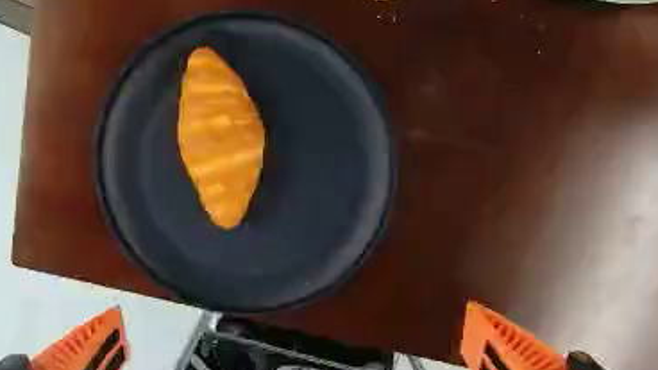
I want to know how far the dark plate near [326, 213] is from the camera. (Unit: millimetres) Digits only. 383
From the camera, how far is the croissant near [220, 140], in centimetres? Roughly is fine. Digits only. 32
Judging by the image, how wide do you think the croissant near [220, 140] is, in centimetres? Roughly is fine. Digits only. 7
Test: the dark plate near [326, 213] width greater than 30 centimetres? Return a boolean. false
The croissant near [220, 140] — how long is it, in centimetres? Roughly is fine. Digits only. 13
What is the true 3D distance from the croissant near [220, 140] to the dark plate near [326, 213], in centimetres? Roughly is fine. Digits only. 12
